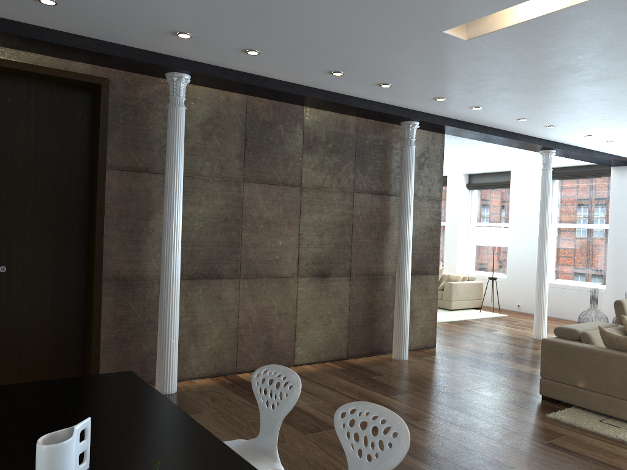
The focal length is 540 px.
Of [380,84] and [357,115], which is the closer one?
[380,84]

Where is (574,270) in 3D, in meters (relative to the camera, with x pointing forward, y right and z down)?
(10.68, 5.13, 0.69)

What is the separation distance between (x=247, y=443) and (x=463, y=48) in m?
3.28

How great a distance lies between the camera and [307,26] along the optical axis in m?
3.90

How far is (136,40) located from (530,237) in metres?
9.10

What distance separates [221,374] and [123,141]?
98.0 inches

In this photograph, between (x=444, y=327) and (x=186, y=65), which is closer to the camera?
(x=186, y=65)

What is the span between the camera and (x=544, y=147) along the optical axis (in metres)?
8.01

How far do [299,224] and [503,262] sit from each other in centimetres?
744

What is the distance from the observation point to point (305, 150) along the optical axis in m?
6.06

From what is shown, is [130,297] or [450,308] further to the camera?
[450,308]

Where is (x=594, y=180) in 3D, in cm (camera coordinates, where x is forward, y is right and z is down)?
(1045, 540, -104)

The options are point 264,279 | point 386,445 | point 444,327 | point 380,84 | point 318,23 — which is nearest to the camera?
point 386,445

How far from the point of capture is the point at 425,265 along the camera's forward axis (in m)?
7.20

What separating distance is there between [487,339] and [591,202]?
168 inches

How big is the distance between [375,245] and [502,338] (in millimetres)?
2988

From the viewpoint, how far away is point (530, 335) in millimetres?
8652

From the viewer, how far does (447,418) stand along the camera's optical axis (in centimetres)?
456

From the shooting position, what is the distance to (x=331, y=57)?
458cm

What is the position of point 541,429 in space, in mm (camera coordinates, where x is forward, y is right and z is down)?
(4366, 1834, 1568)

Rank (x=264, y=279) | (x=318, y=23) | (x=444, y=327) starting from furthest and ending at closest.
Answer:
(x=444, y=327), (x=264, y=279), (x=318, y=23)

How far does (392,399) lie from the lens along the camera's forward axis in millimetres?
4997

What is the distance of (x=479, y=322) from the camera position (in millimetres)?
9681
